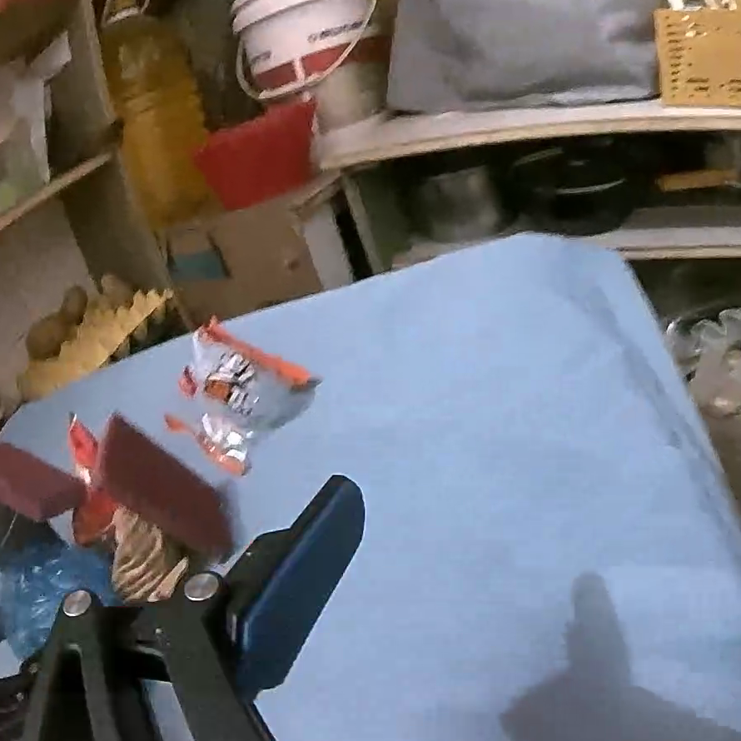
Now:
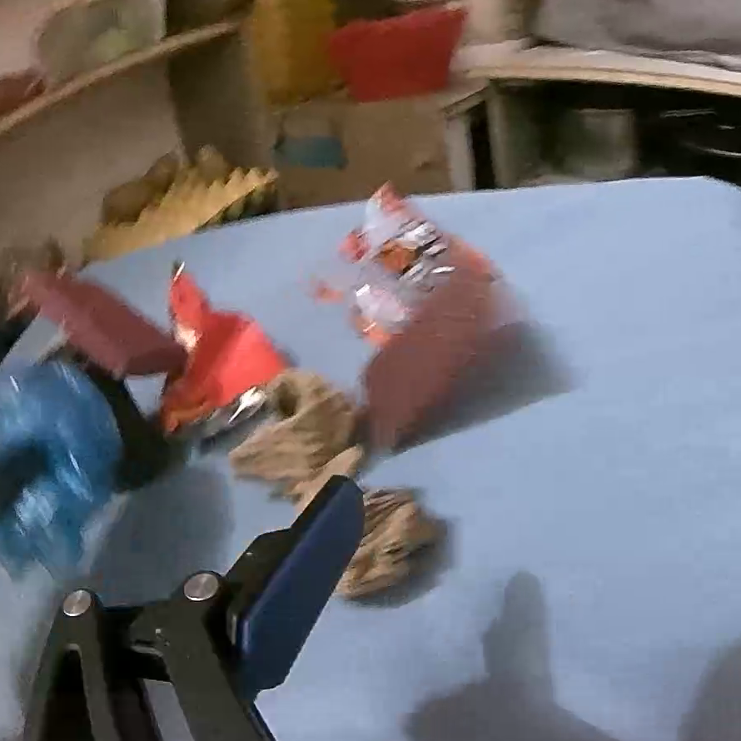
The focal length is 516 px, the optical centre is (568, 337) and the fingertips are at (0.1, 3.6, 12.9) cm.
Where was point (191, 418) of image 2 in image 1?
[99, 537]
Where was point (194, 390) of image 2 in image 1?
[96, 517]
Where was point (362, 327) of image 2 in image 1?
[209, 451]
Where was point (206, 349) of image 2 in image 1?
[101, 481]
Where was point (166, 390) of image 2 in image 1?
[75, 521]
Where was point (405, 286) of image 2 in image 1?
[231, 412]
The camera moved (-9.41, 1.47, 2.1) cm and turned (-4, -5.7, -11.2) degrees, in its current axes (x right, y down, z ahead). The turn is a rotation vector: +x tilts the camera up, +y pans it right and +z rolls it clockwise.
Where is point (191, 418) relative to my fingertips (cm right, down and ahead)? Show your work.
Match in image 1: (99, 537)
Lens distortion: too large to triangulate
Estimated depth: about 20.1 cm
Right of the camera: about -18.5 cm
Down from the camera: about 4.0 cm
Offset = (right, down, depth) - fingertips = (-18.5, 4.0, 20.1) - (0.1, 3.6, 12.9) = (-18.6, 0.4, 7.2) cm
Is that point where the fingertips would close? no
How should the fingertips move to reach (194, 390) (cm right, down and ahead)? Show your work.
Match in image 1: (96, 517)
Lens distortion: too large to triangulate
Estimated depth: about 20.5 cm
Right of the camera: about -18.5 cm
Down from the camera: about 2.7 cm
Offset = (right, down, depth) - fingertips = (-18.5, 2.7, 20.5) - (0.1, 3.6, 12.9) = (-18.6, -0.9, 7.6) cm
Is that point where the fingertips would close? no
